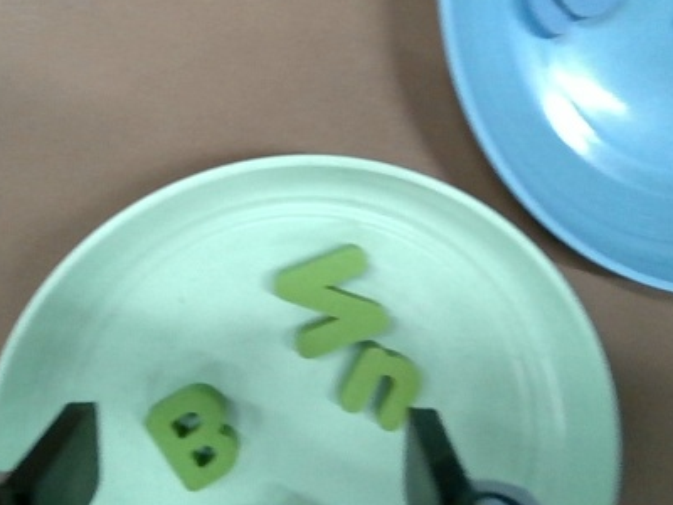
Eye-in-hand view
With depth held fixed, what translation aligns the gripper with the green plate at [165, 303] in cm? A rough figure will do.
Shift it 3 cm left and 2 cm up.
Question for the scene: gripper goes 3 cm ahead in its facing direction — is the green plate still beyond it?
Yes
